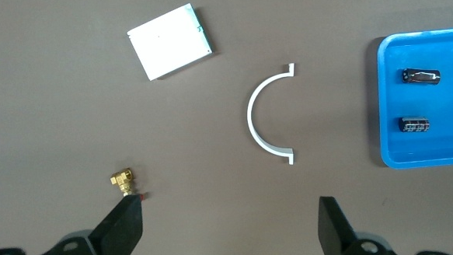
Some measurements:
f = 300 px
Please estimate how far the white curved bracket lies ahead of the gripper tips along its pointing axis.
43.0 centimetres
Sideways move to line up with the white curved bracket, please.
7.8 centimetres to the right
